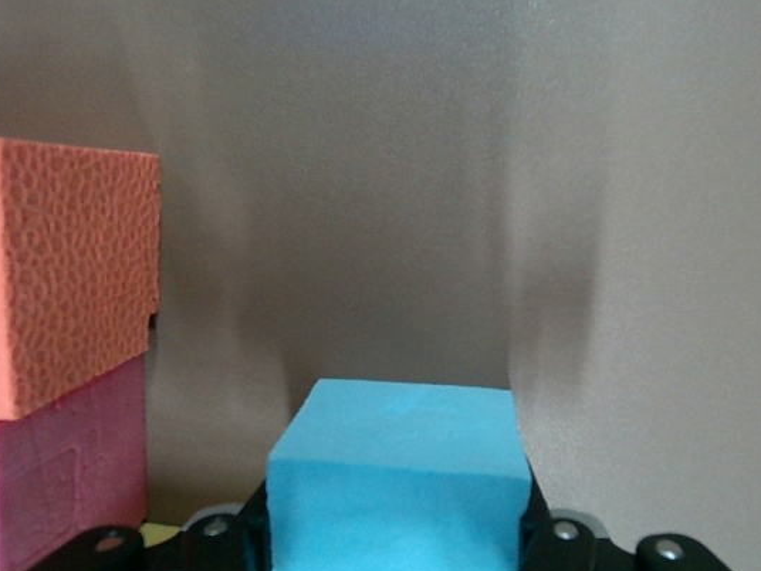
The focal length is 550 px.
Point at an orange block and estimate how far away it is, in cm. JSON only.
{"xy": [68, 212], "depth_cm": 12.7}
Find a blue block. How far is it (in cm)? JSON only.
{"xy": [399, 482], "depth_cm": 11.9}
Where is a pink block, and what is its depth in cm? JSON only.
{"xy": [64, 466], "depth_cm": 14.0}
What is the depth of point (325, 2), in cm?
15.4
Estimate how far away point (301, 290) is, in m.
0.169
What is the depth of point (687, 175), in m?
0.162
